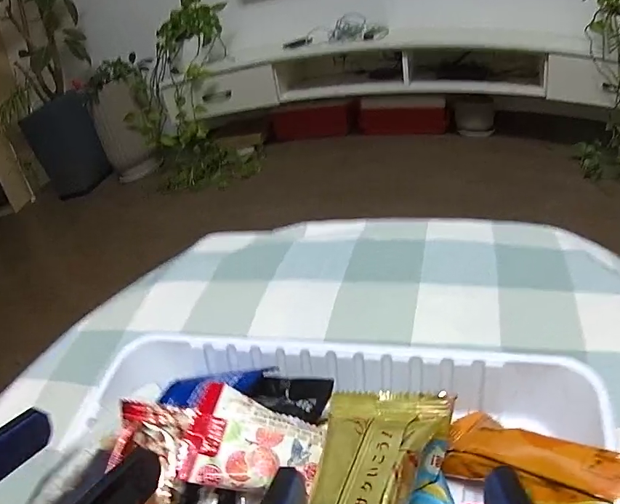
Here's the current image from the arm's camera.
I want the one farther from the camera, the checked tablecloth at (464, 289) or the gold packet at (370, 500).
The checked tablecloth

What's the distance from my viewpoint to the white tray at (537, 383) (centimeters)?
18.7 centimeters

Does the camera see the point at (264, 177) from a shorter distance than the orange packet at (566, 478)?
No

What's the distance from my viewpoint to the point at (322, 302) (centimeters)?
28.9 centimeters

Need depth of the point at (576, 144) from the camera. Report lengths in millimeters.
1445 millimeters

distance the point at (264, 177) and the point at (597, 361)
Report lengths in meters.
1.512 meters

